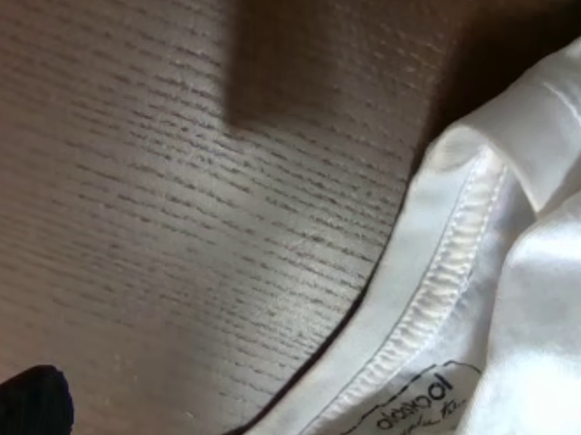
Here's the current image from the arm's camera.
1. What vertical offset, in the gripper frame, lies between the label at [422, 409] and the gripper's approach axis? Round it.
Down: 0.06 m.
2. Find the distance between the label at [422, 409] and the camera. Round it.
Approximately 0.17 m.
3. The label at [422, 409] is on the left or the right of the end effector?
Right.
